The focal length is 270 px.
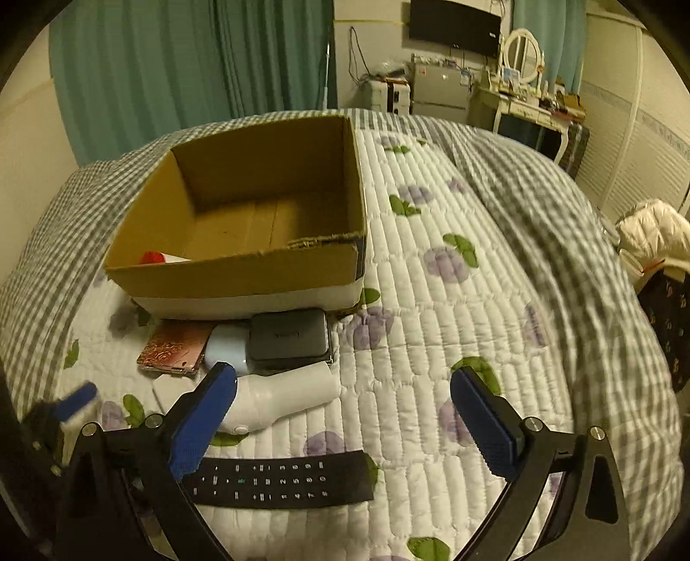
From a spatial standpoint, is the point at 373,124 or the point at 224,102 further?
the point at 224,102

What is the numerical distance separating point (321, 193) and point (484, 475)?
350mm

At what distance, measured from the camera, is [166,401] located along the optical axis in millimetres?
181

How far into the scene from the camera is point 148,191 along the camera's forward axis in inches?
8.30

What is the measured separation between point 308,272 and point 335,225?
0.463 feet

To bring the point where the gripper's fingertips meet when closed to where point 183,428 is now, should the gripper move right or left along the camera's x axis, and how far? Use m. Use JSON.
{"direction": "left", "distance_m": 0.050}

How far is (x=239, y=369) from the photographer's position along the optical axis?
0.209 meters

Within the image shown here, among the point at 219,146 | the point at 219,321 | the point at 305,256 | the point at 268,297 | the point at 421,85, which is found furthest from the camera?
the point at 421,85

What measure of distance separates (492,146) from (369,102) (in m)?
1.478

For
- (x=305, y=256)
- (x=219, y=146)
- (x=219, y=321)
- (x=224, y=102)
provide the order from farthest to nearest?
(x=224, y=102) > (x=219, y=146) > (x=219, y=321) > (x=305, y=256)

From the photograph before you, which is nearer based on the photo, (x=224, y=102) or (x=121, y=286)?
(x=121, y=286)

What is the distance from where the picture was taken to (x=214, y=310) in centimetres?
20.7

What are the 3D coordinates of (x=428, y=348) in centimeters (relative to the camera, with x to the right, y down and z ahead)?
(6.8, 4.8, 20.6)

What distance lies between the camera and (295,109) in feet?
5.984

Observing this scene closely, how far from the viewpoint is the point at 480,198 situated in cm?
31.0

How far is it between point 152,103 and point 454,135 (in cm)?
147.5

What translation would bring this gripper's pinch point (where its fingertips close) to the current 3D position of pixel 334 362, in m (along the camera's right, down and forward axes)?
(-0.009, 0.025, 0.090)

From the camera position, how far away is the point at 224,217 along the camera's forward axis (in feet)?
1.040

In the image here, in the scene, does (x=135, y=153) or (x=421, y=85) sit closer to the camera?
(x=135, y=153)

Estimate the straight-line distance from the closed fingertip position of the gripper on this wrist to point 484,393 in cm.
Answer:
7.0

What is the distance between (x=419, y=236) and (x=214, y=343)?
232 millimetres

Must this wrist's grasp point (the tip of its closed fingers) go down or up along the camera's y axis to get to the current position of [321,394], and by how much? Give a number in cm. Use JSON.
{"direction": "down", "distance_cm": 4.3}

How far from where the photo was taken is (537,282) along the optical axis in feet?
0.701

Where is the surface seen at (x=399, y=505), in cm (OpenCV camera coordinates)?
(3.8, 15.1, 13.8)

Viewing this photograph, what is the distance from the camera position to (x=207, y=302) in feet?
0.637

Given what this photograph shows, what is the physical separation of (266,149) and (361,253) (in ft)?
0.653

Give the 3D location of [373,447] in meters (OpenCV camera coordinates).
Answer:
(0.022, 0.117, 0.172)
